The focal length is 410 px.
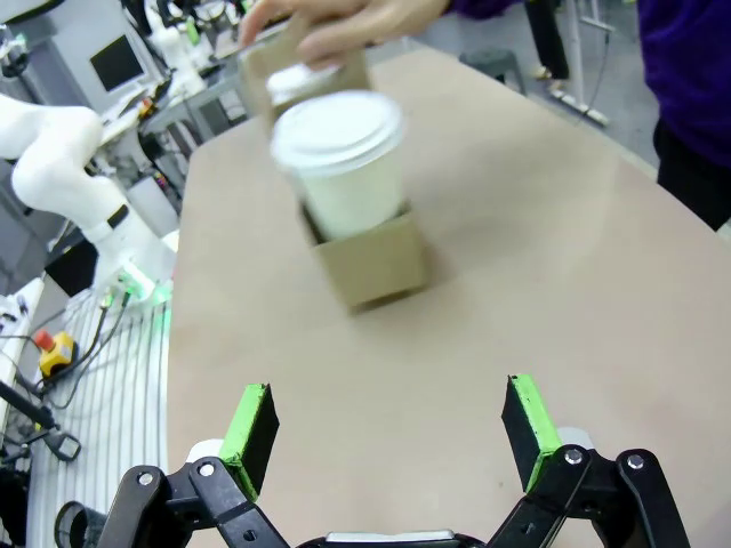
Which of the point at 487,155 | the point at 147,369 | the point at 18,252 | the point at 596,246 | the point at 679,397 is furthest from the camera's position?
the point at 18,252

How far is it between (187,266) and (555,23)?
8.682ft

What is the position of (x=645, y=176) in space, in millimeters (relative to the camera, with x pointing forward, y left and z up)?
(403, -332, 127)

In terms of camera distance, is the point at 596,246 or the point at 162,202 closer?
the point at 596,246

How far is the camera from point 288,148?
28.3 cm

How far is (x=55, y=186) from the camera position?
21.80 inches

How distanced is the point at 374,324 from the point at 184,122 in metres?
2.07

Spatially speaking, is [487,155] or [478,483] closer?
[478,483]

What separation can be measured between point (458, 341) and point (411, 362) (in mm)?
44

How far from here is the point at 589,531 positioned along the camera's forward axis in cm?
21.2

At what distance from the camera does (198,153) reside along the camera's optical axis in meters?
0.85

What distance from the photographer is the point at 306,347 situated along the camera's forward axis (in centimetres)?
39.4

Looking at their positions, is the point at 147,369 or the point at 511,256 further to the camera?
the point at 147,369

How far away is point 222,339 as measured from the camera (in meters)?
0.44

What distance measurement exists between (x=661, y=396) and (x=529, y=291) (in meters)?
0.15

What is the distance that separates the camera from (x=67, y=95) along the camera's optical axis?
4332 millimetres

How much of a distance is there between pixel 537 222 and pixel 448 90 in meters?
0.39

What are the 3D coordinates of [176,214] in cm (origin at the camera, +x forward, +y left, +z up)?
(234.2, 115.3, 42.5)

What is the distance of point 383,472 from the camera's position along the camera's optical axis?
0.29 m

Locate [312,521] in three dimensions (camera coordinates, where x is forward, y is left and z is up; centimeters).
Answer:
(27.8, 4.0, -18.0)

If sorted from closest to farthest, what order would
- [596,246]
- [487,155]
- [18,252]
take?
[596,246]
[487,155]
[18,252]

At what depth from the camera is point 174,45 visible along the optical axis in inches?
67.51

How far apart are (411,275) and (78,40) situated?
668.2 centimetres
